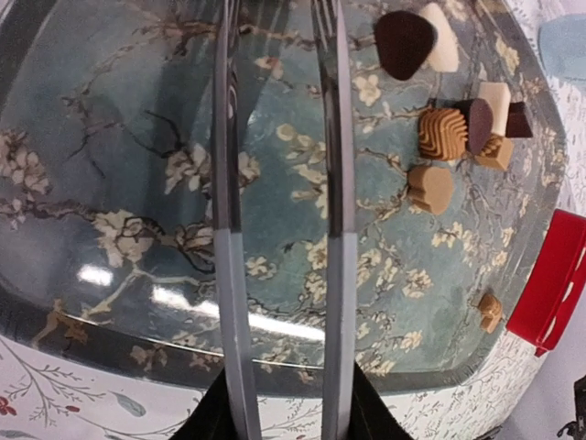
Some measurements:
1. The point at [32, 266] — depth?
That's 9.7 cm.
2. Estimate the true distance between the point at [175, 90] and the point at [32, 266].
They're about 9.3 cm apart.
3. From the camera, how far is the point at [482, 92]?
The depth is 17.3 cm.
